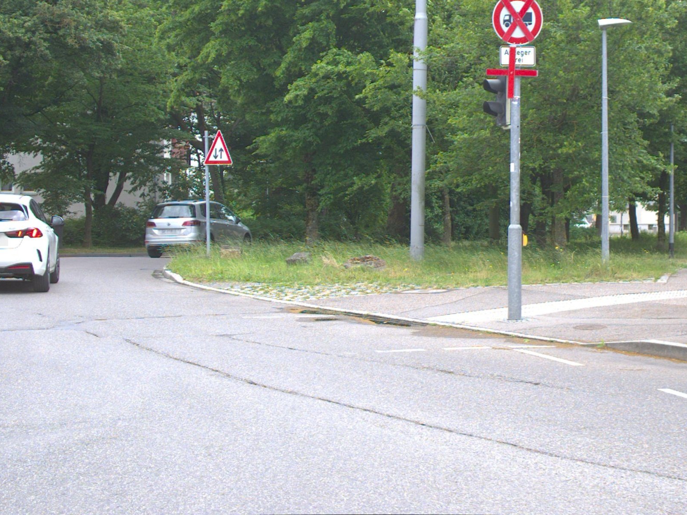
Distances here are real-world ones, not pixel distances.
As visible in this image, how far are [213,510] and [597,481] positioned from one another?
6.79 ft

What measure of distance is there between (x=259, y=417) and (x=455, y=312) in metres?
8.58

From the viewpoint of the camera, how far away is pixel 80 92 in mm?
47238

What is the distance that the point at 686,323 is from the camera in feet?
52.7

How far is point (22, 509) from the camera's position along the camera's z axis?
7.07m

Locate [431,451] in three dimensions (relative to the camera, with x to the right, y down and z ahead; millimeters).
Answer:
(518, 1132, 8627)

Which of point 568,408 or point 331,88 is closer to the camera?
point 568,408

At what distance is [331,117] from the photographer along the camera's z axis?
102 feet

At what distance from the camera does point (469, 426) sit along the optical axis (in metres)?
9.71

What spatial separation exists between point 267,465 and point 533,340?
7869mm

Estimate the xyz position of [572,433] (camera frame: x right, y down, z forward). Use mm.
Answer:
(1471, 1123, 9444)

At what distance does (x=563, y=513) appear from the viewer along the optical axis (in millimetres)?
6941

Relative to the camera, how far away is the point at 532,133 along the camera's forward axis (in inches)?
1043

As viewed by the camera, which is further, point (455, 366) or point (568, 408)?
point (455, 366)

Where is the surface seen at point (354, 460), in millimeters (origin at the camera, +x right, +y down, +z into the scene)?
(62, 1150, 8383)

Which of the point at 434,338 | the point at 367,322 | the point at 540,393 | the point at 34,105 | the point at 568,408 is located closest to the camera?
the point at 568,408

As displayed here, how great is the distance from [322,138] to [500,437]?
22.0 m

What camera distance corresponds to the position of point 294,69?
3043 centimetres

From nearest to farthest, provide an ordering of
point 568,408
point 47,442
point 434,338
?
point 47,442, point 568,408, point 434,338

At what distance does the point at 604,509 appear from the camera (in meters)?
7.07

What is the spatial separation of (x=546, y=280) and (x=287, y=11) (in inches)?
482

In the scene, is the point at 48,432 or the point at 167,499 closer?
the point at 167,499

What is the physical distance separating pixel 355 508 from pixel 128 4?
39721 millimetres
